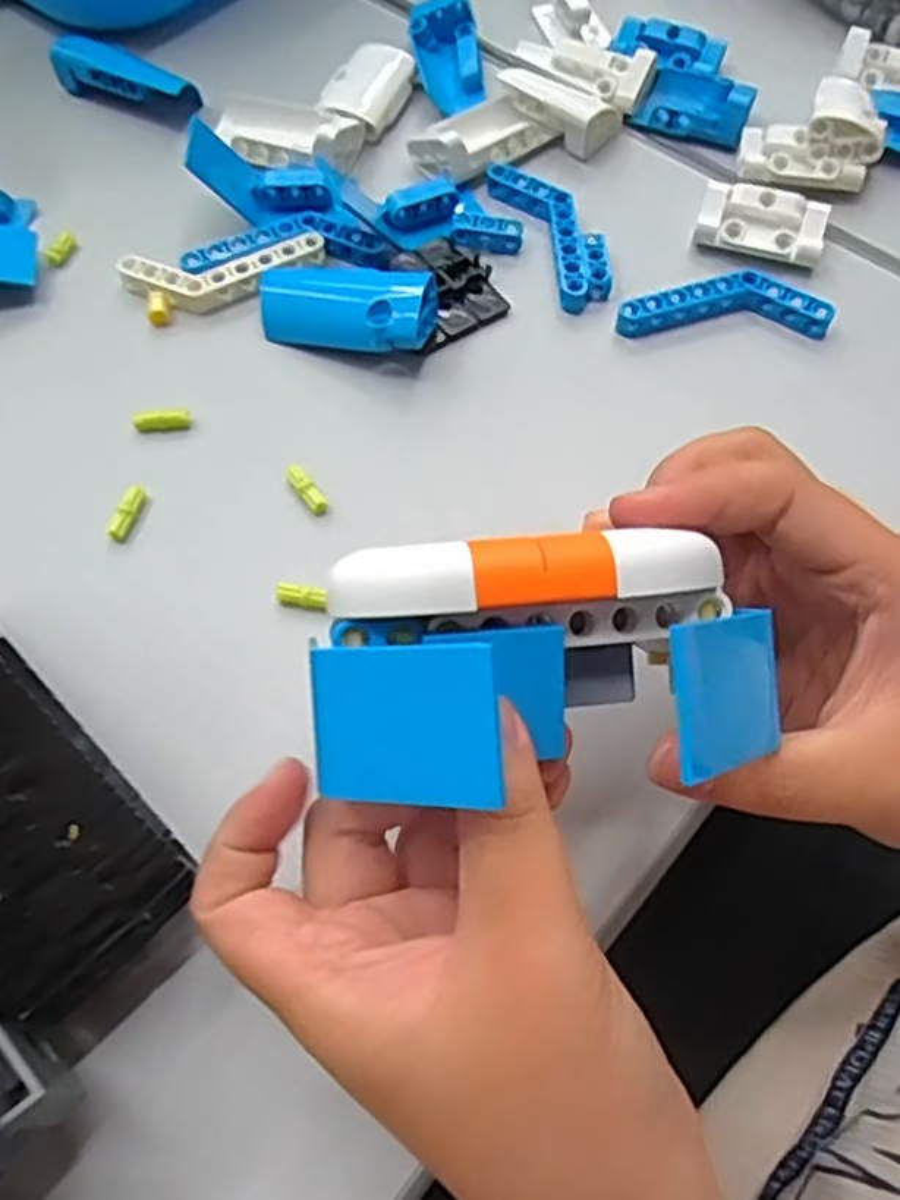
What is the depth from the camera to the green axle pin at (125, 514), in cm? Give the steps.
Edge pixels: (142, 486), (112, 541)
Physical size across the line of sight ≈ 2.2 cm
Size in the image = sqrt((142 - 112)^2 + (541 - 486)^2) = 63 px
Focal length ≈ 910 px
Distance from the camera = focal length * physical size / size in the image = 910 * 2.2 / 63 = 31.8 cm
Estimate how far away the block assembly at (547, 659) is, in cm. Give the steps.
Edge pixels: (312, 686), (774, 653)
Physical size across the line of sight ≈ 9.7 cm
Size in the image = sqrt((774 - 312)^2 + (686 - 653)^2) = 463 px
Distance from the camera = focal length * physical size / size in the image = 910 * 9.7 / 463 = 19.1 cm
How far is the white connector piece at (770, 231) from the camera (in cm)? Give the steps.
Edge pixels: (699, 211), (825, 238)
Physical size across the line of sight ≈ 5.3 cm
Size in the image = sqrt((825 - 699)^2 + (238 - 211)^2) = 129 px
Distance from the camera = focal length * physical size / size in the image = 910 * 5.3 / 129 = 37.4 cm
